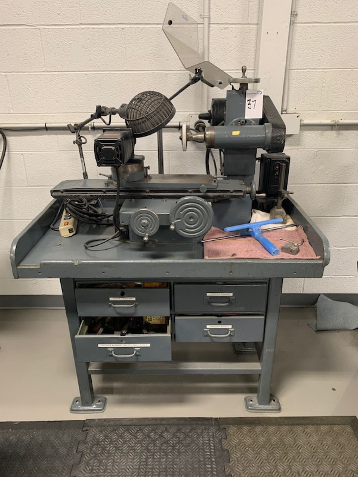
- How far does the metal rod at (245, 236) lie from the point of view of this shot in meters? No need to be exact.
- 2.0 meters
- The metal rod at (245, 236) length in meters? No need to be exact.
- 0.4 meters
- Estimate how far the clear safety shield at (190, 46) lies from the pink rag at (255, 246) in the physical scene. Answer in meters. No need to be exact.
- 0.9 meters
